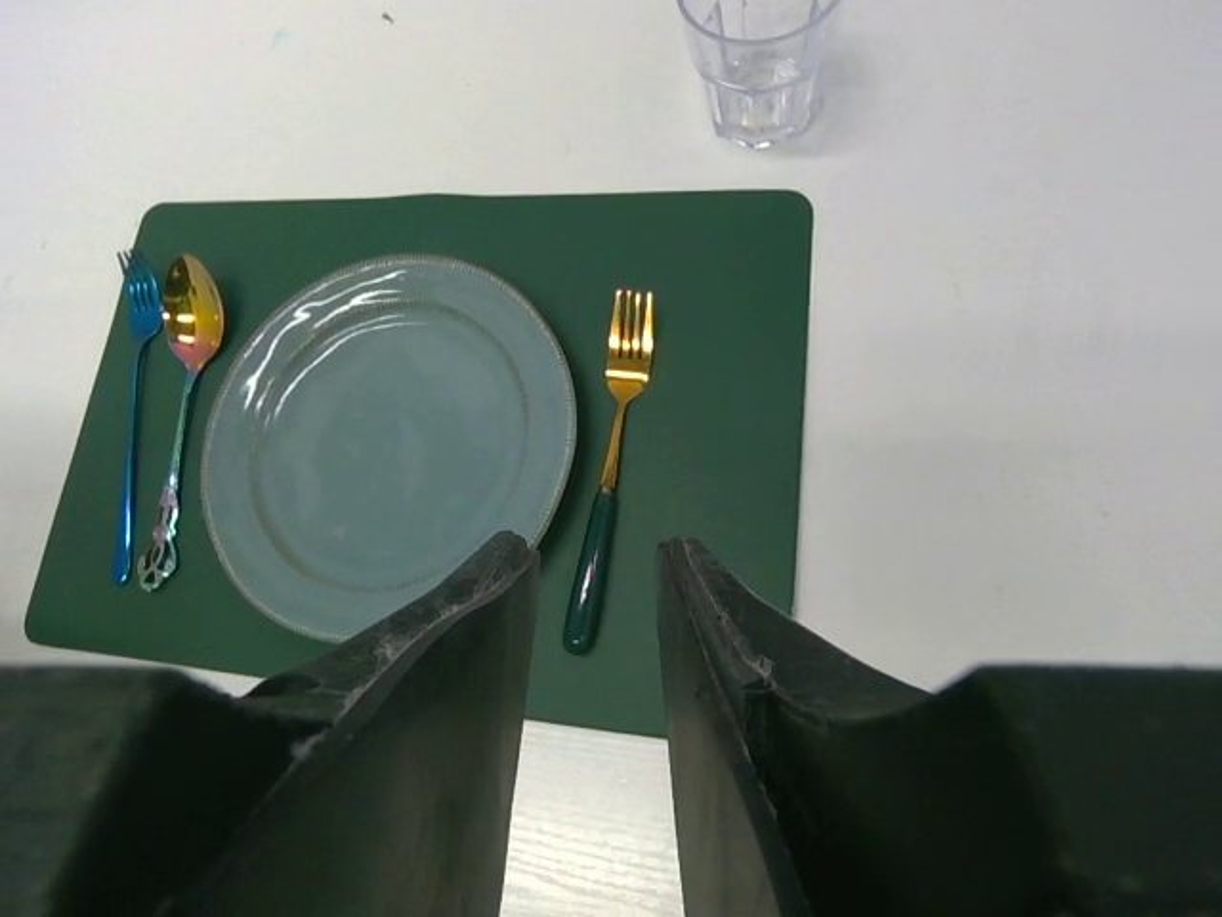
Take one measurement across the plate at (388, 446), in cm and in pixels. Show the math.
Actual span ≈ 22.2 cm
Opposite edges: (204, 520), (560, 349)
Span in pixels = sqrt((560 - 204)^2 + (520 - 349)^2) = 395 px
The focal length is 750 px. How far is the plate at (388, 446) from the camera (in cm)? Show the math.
Distance = focal length * actual span / span in pixels = 750 * 22.2 / 395 = 42.2 cm
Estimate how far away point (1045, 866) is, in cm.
2.8
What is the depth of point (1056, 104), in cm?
40.7
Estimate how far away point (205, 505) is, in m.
0.420
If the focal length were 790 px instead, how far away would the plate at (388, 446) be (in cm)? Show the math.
Distance = focal length * actual span / span in pixels = 790 * 22.2 / 395 = 44.4 cm
